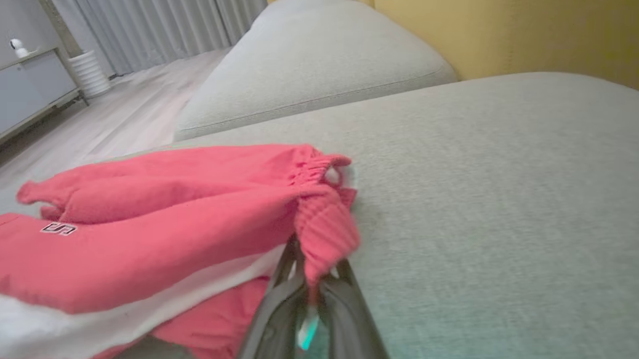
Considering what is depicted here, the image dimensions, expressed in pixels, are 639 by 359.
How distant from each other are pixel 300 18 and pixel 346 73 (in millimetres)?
675

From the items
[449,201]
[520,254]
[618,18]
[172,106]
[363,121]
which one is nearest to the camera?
[520,254]

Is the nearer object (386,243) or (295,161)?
(386,243)

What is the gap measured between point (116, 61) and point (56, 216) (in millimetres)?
4137

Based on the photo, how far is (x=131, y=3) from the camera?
322.3 centimetres

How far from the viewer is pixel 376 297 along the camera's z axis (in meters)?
0.151

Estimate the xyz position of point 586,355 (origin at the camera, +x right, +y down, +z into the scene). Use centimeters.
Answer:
(11.0, 7.2, 11.5)

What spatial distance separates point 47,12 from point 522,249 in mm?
3773

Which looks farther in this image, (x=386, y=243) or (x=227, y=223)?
(x=386, y=243)

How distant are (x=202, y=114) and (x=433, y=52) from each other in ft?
1.477

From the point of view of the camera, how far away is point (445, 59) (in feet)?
2.043

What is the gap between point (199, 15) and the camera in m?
3.313

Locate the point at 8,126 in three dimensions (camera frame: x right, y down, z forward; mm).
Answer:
(-2012, -354, 1884)

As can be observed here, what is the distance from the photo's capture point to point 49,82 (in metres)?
2.273

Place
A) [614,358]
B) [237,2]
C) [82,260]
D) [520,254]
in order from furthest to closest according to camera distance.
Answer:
[237,2] → [520,254] → [82,260] → [614,358]

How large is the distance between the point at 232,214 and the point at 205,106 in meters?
0.537

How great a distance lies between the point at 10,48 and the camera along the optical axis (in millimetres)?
2304

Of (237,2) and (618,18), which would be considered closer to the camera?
(618,18)

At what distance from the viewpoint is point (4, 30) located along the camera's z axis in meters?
2.285

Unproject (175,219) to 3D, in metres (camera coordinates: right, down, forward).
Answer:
(-0.064, 0.018, 0.132)

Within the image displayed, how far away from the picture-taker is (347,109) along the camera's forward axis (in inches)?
14.45

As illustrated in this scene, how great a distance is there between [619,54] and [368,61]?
37.1 centimetres

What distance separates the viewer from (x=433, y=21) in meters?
0.684
